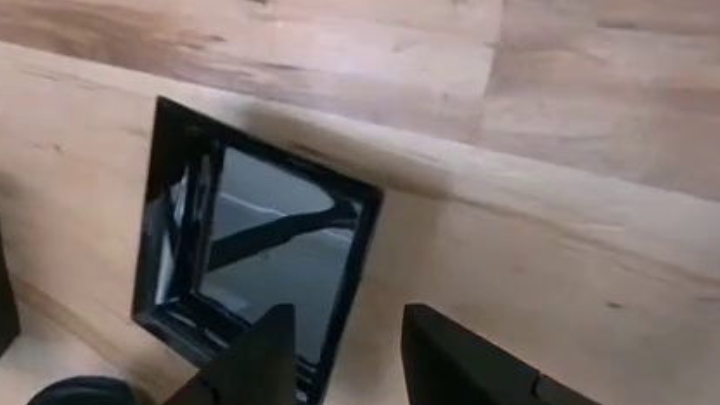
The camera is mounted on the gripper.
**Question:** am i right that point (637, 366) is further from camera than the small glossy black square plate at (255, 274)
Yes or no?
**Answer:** No

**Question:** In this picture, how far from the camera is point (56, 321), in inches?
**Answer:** Roughly 7.7 inches

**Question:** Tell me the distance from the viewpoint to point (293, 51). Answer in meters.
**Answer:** Roughly 0.125 meters

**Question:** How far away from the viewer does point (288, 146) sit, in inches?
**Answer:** Roughly 5.1 inches

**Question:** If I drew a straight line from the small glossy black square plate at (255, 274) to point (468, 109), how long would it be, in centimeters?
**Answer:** Roughly 6.2 centimeters

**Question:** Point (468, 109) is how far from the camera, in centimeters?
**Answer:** Roughly 10.8 centimeters

